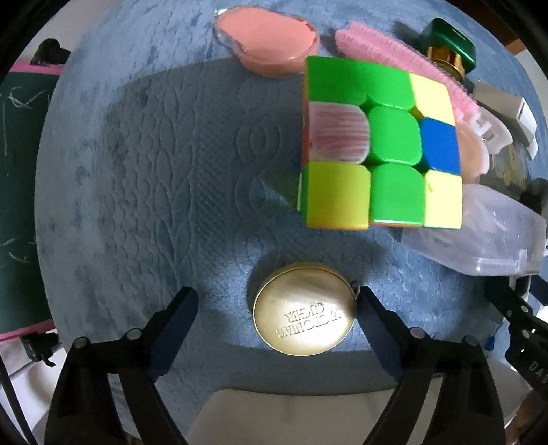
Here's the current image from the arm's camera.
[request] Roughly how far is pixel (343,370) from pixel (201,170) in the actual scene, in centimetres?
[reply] Approximately 15 centimetres.
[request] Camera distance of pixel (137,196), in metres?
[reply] It's about 0.11 metres away.
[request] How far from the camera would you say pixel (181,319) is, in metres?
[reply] About 0.09 metres.
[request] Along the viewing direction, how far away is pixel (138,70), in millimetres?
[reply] The camera is 102 millimetres from pixel (138,70).
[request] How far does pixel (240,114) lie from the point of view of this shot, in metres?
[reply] Close to 0.10 metres.
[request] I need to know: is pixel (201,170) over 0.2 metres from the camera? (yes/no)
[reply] No.
